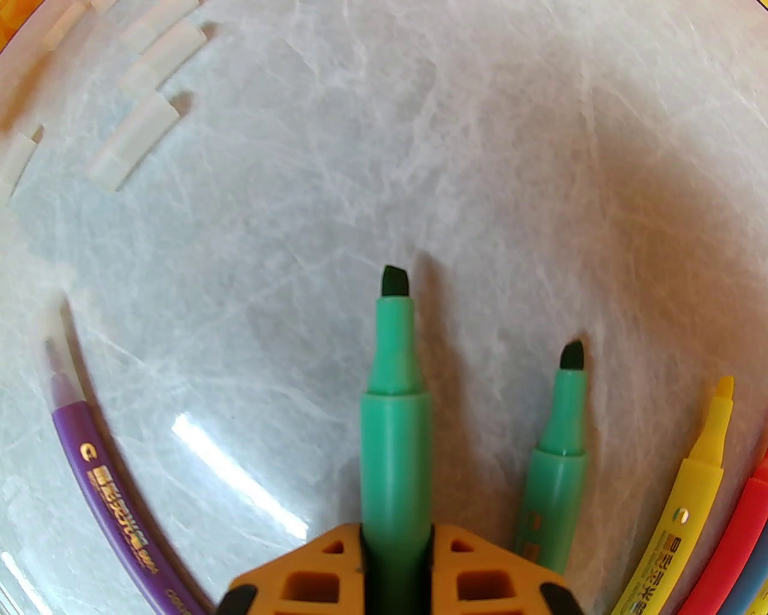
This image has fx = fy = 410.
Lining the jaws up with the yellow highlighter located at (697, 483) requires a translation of 3.3 inches to the right and 0.4 inches up.
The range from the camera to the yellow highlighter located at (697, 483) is 3.1 inches.
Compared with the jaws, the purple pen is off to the left.
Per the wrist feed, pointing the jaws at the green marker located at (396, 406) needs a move up.
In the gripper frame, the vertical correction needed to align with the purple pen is 0.1 inches up.
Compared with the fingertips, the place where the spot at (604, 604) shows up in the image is lower.
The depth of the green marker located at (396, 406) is 3.0 inches.
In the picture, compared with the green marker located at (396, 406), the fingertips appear lower.
